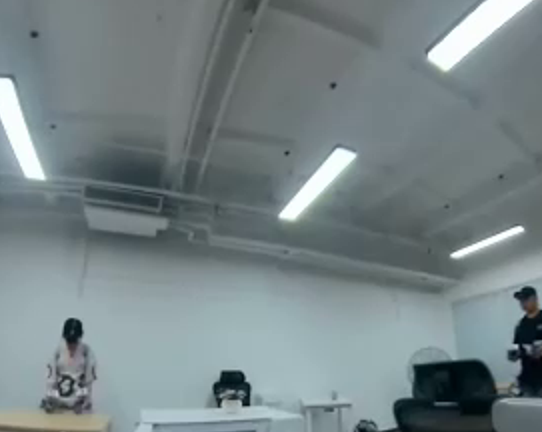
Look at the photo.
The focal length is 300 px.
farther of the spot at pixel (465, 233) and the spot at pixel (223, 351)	spot at pixel (465, 233)
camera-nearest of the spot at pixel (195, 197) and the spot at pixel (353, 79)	spot at pixel (353, 79)
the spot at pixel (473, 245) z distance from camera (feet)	13.8
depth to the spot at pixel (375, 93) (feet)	9.9
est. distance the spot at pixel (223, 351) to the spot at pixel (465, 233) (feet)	16.4
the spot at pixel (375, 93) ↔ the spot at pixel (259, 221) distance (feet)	7.9
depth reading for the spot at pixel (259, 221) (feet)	15.1
